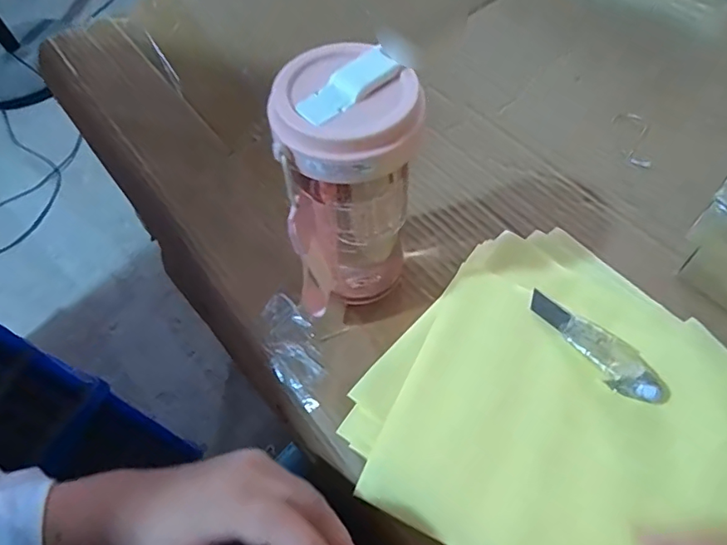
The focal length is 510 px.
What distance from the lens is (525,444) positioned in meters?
0.333

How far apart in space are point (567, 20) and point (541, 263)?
324mm

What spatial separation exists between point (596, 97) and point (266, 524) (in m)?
0.476

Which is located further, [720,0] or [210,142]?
[720,0]

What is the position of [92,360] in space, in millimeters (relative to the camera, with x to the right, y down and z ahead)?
(-645, 209, 1225)

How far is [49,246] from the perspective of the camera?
1413 millimetres

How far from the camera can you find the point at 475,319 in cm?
38.1

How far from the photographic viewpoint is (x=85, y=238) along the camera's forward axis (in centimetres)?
138.7

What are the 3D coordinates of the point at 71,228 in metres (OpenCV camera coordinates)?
(-0.811, -0.123, 1.426)

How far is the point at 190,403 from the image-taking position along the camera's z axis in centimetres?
115.8

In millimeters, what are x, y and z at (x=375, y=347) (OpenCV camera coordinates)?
(9, 55, 378)

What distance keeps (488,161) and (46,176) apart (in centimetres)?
154.7

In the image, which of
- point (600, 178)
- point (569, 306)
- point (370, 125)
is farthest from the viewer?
point (600, 178)

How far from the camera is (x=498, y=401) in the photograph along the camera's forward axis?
1.142 feet

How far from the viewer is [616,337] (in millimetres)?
367

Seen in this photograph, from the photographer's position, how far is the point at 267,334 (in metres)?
0.395

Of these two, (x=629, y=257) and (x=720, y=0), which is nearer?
(x=629, y=257)

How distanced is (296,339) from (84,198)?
52.22 inches

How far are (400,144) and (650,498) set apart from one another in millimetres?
261

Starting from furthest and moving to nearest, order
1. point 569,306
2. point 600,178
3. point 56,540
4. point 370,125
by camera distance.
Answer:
point 600,178 > point 569,306 > point 56,540 > point 370,125

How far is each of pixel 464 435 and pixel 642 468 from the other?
0.110m

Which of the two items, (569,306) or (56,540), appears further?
(569,306)

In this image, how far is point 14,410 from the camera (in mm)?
625
